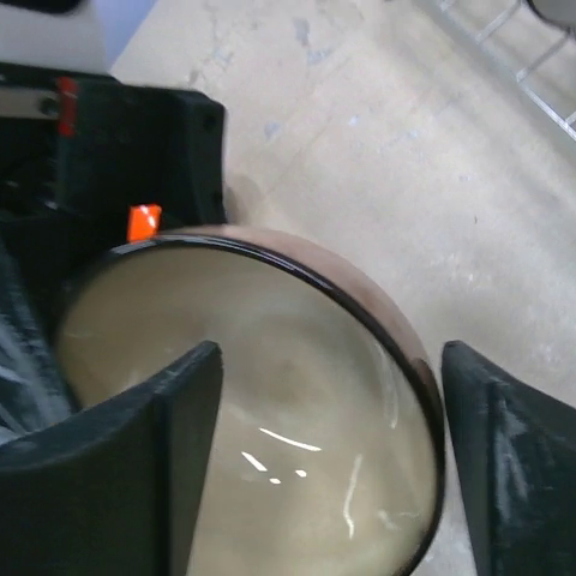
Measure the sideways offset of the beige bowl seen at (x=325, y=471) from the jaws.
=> Left 0.002 m
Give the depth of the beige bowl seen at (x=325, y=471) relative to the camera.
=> 0.169 m
